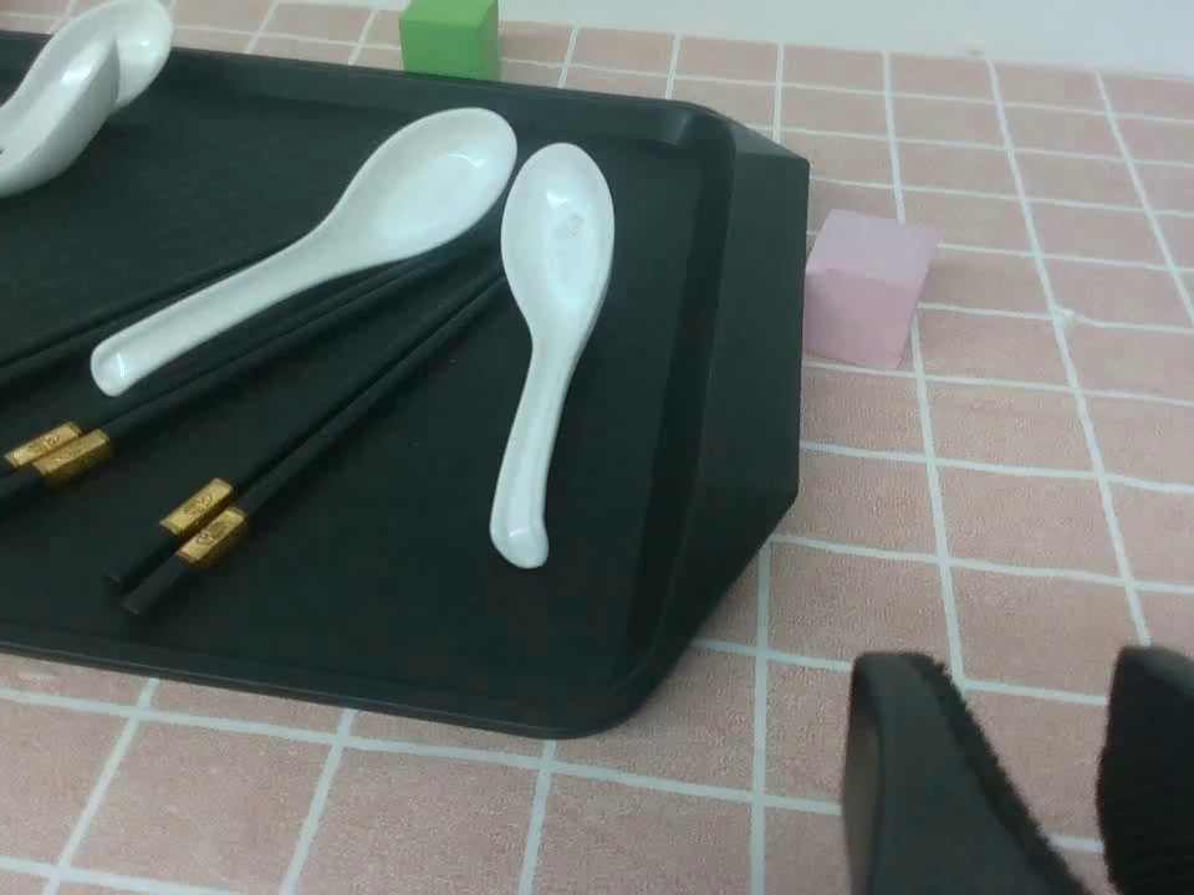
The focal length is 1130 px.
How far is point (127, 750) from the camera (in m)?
0.271
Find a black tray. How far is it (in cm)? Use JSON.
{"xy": [367, 610], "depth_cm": 29.7}
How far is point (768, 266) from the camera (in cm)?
35.4
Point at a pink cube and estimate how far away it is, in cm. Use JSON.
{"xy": [871, 256], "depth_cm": 35.6}
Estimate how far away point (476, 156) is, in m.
0.426
